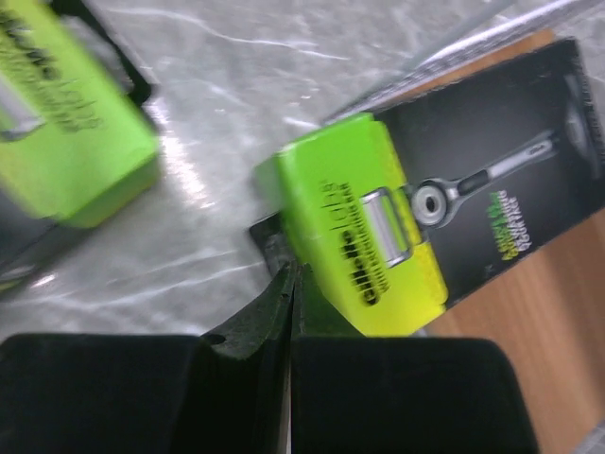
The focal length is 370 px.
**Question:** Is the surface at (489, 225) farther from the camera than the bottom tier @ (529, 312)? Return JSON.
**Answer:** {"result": false}

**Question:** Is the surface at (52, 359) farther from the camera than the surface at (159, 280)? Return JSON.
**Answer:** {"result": false}

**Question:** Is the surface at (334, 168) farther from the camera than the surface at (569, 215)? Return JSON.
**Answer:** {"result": false}

